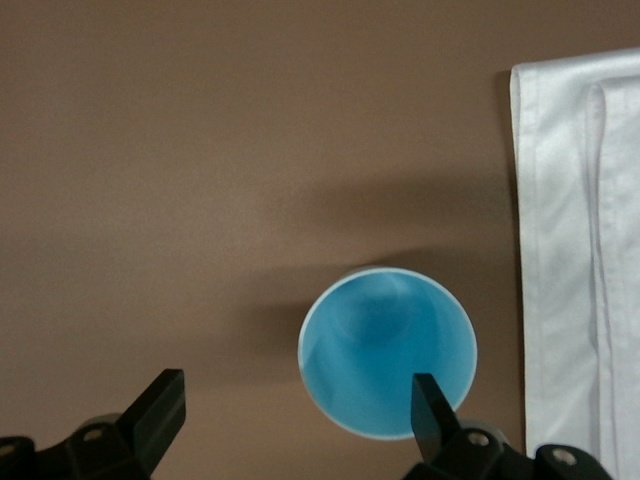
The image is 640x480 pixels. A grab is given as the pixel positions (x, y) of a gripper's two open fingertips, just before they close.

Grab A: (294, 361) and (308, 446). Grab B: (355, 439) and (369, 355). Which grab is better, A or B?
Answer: B

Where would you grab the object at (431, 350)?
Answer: [[295, 301], [468, 313]]

